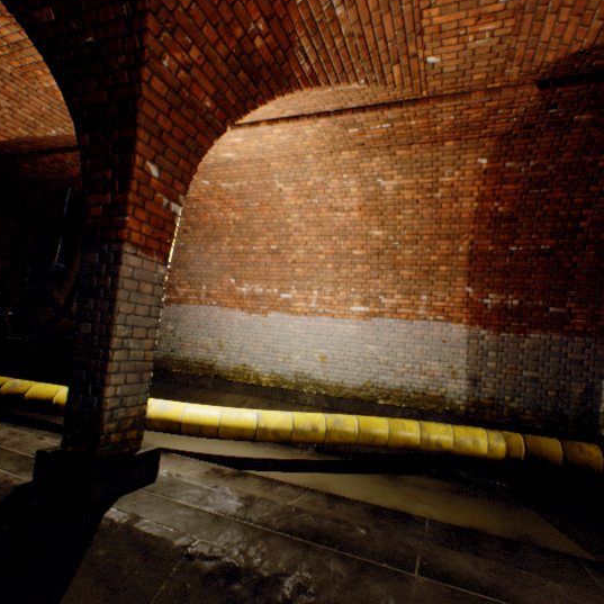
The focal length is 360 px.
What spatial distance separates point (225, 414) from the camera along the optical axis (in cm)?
474

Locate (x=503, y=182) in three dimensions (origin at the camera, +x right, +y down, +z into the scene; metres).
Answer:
(3.12, -1.82, 5.57)

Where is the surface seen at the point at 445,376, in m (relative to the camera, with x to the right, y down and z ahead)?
(2.63, 1.37, 6.38)

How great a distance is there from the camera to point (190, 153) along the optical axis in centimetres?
327

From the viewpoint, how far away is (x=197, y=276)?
874 centimetres

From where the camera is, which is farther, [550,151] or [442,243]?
[442,243]

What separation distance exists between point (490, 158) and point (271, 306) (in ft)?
15.9

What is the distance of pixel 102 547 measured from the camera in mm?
2116

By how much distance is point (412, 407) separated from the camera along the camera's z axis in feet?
21.4

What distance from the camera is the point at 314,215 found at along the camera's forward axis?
7.12m

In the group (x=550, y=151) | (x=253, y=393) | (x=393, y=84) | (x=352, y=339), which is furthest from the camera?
(x=253, y=393)

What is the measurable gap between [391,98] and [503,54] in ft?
4.08

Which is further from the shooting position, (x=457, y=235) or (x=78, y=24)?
(x=457, y=235)

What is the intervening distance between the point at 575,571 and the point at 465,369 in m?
3.84

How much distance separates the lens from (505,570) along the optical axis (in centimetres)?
204

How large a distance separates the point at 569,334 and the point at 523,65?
413cm

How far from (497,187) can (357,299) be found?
3048 mm

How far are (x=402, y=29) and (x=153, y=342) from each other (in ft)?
12.3

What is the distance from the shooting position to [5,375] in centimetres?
935

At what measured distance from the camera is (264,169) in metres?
6.69

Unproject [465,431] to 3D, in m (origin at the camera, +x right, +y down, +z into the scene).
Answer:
(2.36, 1.88, 4.99)

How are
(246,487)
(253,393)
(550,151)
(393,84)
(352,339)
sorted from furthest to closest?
(253,393) → (352,339) → (550,151) → (393,84) → (246,487)

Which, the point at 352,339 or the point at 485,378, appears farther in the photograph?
the point at 352,339
